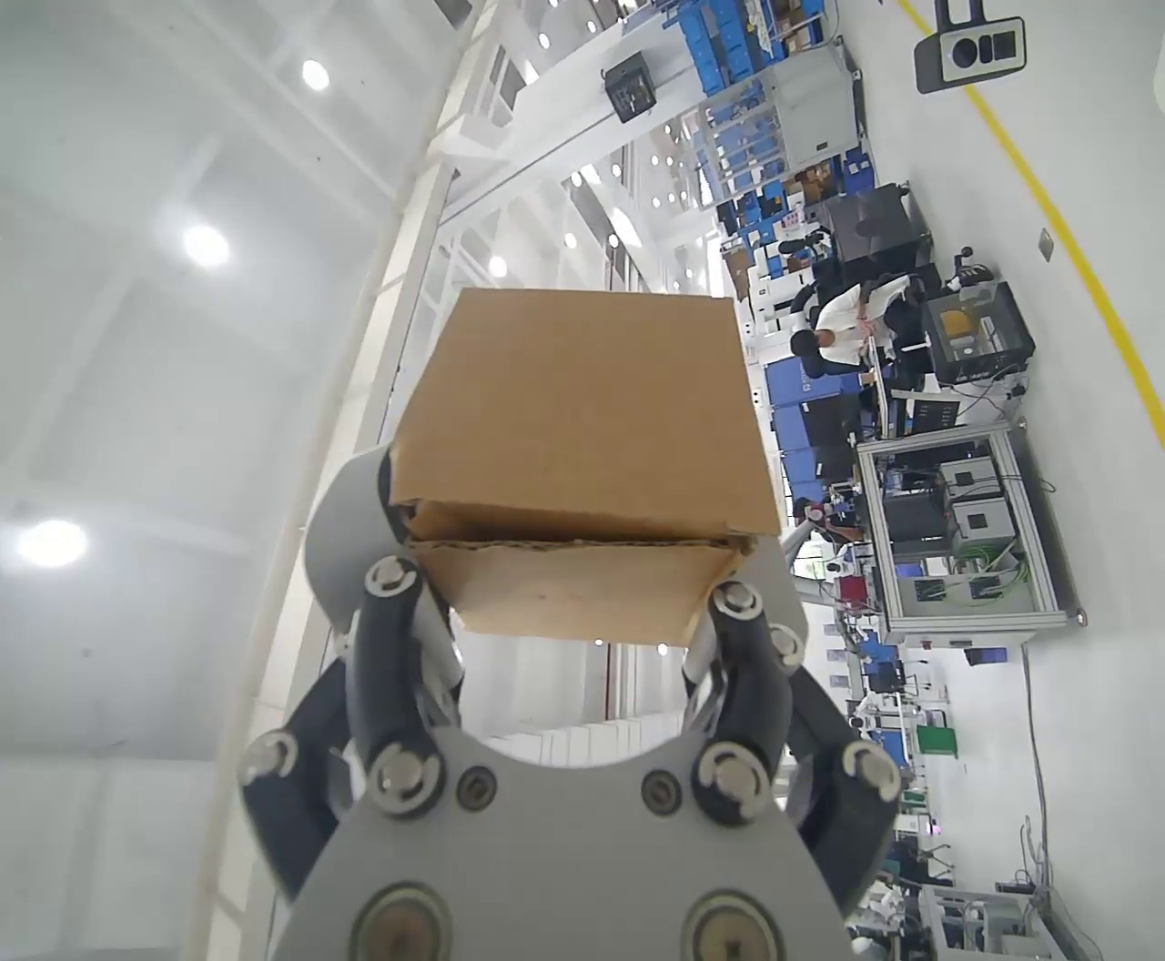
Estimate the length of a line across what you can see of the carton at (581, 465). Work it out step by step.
True size ≈ 7.8 cm
Opposite edges: (391, 455), (768, 476)
Size in pixels = sqrt((768 - 391)^2 + (476 - 455)^2) = 378 px
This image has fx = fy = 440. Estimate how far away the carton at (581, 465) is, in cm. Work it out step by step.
Distance = focal length * true size / size in pixels = 440 * 7.8 / 378 = 9.1 cm
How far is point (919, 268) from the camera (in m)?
3.478
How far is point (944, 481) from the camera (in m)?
2.633
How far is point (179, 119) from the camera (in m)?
3.796
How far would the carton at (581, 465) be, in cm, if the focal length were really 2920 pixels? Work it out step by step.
Distance = focal length * true size / size in pixels = 2920 * 7.8 / 378 = 60.3 cm
